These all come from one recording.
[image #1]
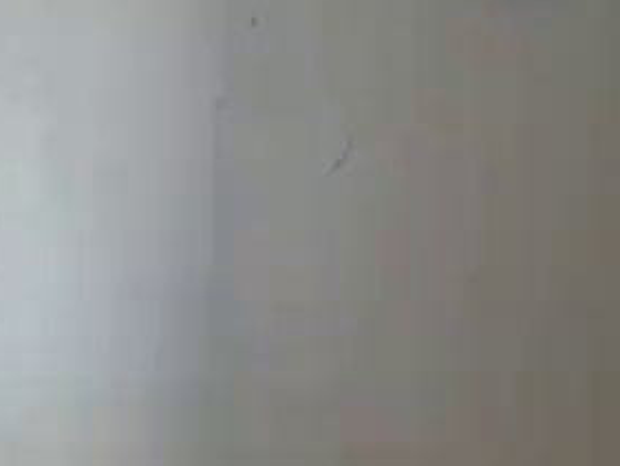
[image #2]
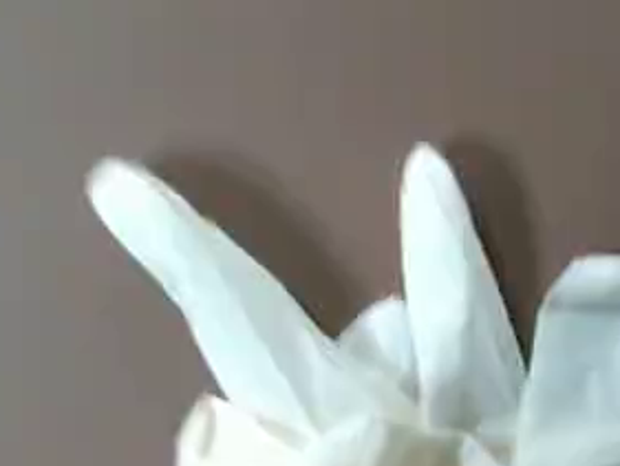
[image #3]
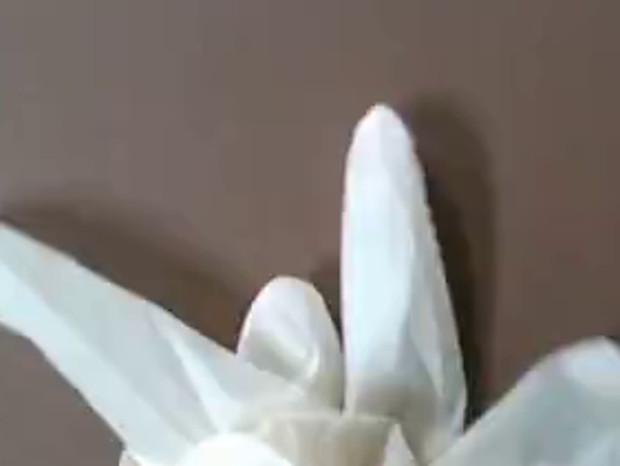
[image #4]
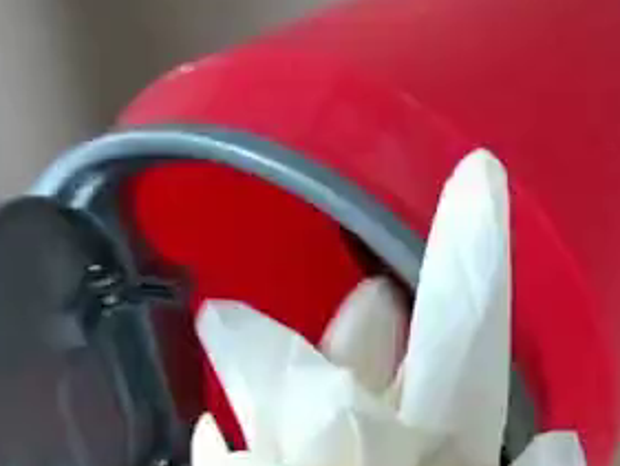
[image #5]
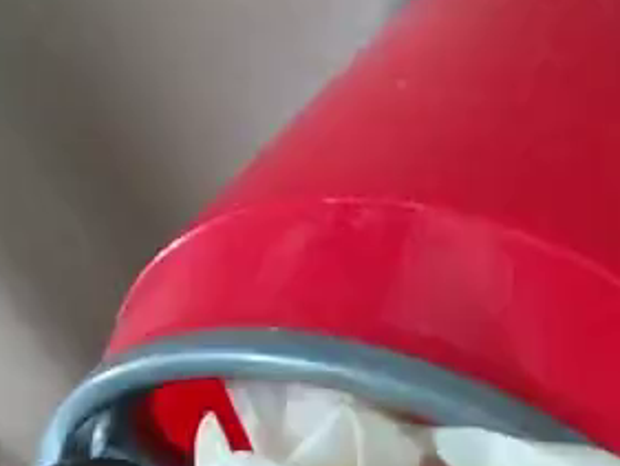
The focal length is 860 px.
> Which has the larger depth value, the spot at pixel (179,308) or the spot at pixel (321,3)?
spot at pixel (321,3)
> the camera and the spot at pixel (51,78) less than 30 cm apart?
No.
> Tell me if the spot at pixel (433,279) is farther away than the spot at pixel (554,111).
No.
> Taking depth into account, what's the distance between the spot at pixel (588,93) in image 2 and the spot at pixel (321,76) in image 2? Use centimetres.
5
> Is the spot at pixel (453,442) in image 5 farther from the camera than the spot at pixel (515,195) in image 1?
No.
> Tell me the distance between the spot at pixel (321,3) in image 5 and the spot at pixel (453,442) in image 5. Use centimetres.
24
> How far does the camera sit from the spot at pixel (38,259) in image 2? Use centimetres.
17
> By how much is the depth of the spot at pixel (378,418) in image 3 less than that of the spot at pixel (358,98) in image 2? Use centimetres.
3
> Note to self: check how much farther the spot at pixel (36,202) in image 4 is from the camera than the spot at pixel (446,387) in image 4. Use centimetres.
7
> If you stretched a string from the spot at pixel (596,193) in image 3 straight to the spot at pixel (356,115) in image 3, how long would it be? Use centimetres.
4
